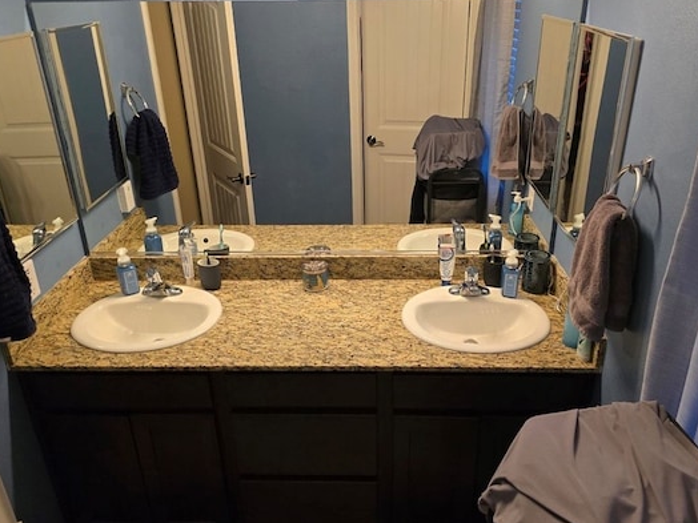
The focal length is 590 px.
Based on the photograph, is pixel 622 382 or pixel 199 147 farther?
pixel 199 147

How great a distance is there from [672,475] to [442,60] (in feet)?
4.35

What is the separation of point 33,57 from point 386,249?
130 centimetres

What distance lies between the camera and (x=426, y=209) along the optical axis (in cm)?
207

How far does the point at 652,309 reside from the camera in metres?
1.37

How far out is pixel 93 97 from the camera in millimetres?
2002

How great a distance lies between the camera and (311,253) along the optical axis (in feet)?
7.03

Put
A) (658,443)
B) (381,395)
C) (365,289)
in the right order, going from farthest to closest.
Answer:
(365,289), (381,395), (658,443)

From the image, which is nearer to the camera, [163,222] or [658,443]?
[658,443]

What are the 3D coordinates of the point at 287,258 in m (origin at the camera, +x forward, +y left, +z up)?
(2.15, 0.22, 0.01)

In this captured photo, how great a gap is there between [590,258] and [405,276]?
0.81 metres

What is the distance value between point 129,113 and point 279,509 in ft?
4.75

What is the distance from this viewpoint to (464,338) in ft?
6.39

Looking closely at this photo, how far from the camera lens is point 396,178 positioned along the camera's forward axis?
2030 mm

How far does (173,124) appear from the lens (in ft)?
6.64

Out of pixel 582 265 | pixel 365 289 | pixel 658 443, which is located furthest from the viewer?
pixel 365 289

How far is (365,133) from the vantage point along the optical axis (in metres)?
1.97

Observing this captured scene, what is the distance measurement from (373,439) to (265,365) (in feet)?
1.46

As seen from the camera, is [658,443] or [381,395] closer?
[658,443]

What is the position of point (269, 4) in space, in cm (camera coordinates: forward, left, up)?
(183, 25, 80)

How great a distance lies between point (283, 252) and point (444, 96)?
0.79 m

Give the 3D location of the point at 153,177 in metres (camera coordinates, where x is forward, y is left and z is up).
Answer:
(2.11, 0.69, 0.30)

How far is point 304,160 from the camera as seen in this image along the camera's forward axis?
202 centimetres
